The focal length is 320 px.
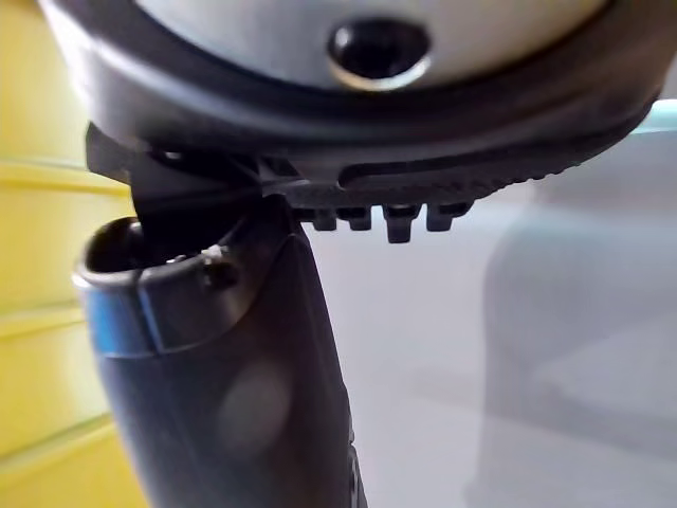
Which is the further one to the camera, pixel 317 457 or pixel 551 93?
pixel 317 457

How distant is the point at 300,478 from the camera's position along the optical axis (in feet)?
0.23

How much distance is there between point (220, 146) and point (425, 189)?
48 mm

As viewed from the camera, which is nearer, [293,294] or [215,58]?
[215,58]

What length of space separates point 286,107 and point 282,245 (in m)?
0.03

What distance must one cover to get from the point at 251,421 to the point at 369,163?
5.5cm

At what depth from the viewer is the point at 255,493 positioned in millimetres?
65

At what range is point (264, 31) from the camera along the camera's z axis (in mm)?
48

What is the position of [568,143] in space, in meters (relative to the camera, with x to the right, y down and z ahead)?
(0.042, -0.022, 0.060)

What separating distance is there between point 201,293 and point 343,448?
0.06m

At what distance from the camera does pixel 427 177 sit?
70 millimetres

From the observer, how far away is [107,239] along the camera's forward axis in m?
0.06

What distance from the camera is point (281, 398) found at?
0.07 meters

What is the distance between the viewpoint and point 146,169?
6.0 cm

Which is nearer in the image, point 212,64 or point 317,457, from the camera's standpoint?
point 212,64

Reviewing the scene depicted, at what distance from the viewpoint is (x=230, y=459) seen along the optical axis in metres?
0.06

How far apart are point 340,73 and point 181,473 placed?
0.08 meters

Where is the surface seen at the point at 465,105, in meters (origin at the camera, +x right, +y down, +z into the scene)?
(0.020, -0.026, 0.052)

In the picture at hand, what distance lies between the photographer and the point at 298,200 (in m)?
0.08

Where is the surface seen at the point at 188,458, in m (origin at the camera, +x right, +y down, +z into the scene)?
(-0.031, 0.039, 0.064)

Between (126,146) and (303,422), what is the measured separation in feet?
0.22
